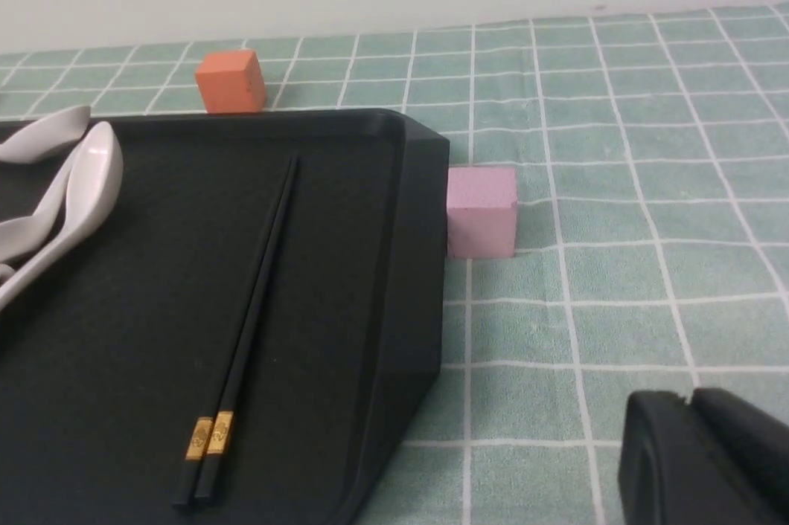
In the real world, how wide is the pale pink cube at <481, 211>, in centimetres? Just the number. 3.4
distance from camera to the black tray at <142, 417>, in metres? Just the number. 0.295
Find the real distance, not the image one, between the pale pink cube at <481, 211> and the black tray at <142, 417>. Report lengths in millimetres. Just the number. 182
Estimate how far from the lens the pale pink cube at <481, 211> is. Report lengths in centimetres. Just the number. 33.1
